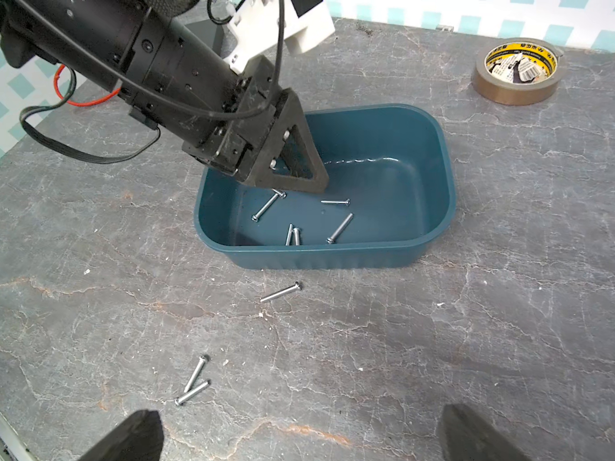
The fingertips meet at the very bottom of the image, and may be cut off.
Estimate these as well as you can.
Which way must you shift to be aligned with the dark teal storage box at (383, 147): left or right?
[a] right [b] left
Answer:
a
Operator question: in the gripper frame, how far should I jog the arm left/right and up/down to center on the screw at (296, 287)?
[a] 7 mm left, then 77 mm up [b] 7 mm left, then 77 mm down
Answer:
b
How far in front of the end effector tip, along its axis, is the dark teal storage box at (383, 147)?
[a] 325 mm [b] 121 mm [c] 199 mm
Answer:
a
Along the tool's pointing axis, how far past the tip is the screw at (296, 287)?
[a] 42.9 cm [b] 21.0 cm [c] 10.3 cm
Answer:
b
